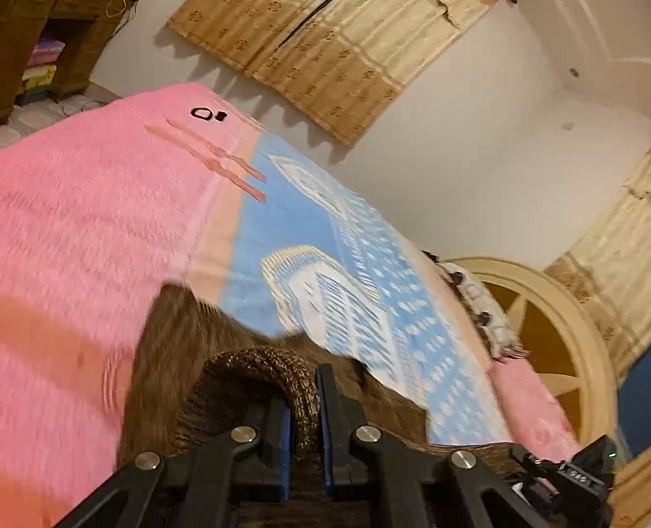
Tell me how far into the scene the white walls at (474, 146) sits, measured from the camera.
The camera is 2.02 m from the white walls at (474, 146).
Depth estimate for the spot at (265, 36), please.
1.43 m or so.
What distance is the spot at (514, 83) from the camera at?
I'd say 1.74 m.
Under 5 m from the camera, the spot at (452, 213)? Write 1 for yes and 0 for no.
1
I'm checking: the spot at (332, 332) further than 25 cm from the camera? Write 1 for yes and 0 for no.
1
